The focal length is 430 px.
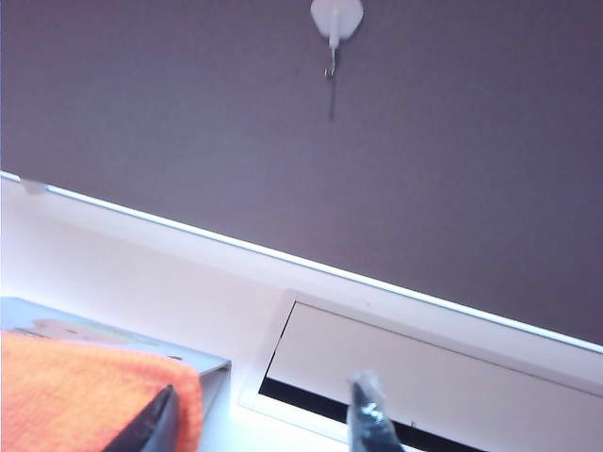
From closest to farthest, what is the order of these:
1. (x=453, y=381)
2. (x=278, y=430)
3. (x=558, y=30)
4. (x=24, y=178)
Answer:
(x=558, y=30)
(x=278, y=430)
(x=453, y=381)
(x=24, y=178)

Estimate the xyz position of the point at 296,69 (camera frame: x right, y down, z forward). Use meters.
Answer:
(-0.007, -0.103, 0.285)

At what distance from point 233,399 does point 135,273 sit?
159mm

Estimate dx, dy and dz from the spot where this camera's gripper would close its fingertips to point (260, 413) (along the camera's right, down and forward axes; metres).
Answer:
(-0.026, 0.106, 0.230)

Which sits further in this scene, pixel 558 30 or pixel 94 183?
pixel 94 183

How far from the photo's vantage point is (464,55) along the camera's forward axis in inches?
9.85

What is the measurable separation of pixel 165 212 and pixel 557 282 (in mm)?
357

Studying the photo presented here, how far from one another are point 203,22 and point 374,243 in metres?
0.216

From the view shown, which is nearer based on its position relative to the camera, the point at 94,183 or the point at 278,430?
the point at 278,430

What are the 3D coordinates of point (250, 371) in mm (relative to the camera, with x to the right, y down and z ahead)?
(-46, 119, 348)

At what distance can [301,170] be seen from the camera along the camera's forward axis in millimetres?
342

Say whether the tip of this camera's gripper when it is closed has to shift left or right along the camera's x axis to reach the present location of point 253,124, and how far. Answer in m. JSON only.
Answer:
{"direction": "left", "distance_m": 0.031}

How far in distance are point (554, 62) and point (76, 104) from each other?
1.163ft

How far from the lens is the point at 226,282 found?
412mm

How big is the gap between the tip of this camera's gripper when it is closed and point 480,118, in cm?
23.7

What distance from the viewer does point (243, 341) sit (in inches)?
14.50

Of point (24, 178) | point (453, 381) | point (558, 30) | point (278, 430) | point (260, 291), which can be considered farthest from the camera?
point (24, 178)

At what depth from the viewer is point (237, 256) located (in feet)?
1.433

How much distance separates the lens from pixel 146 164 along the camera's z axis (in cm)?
38.8

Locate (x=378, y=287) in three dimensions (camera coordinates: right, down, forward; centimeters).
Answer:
(7.0, 6.2, 42.1)

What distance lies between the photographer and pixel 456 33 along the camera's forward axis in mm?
244

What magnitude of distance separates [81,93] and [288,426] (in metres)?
0.312

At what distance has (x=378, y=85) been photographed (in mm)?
277

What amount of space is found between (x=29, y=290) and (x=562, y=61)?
441 millimetres

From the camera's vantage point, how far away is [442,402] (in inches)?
13.58

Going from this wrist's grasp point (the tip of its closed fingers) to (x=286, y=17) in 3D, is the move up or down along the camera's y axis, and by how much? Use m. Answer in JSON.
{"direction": "up", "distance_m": 0.165}
